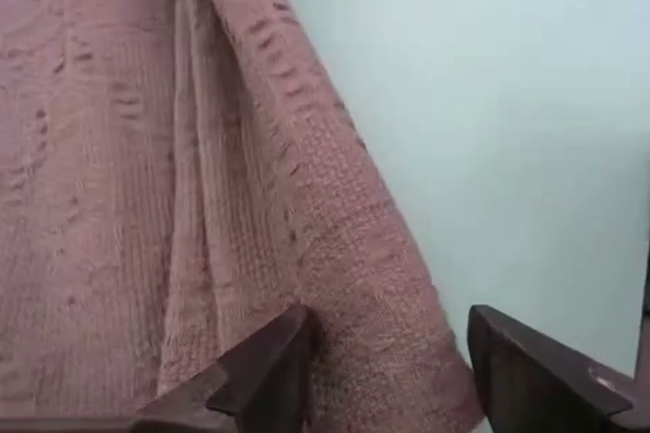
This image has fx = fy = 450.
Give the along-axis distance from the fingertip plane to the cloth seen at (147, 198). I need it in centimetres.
Approx. 3.2 cm.
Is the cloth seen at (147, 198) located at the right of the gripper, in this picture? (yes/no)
No.
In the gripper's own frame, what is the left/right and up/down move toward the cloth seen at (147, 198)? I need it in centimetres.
7.0 cm to the left / 2.5 cm up.
